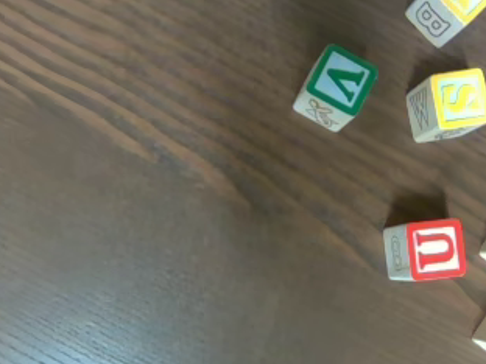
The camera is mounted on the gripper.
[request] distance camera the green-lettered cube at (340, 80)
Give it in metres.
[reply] Somewhere near 0.263 metres.
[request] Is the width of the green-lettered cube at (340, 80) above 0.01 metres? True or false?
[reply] True
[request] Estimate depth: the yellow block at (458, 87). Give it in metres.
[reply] The camera is 0.266 metres from the yellow block at (458, 87).
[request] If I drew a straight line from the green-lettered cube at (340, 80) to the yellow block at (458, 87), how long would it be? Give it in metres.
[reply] Roughly 0.064 metres in a straight line.
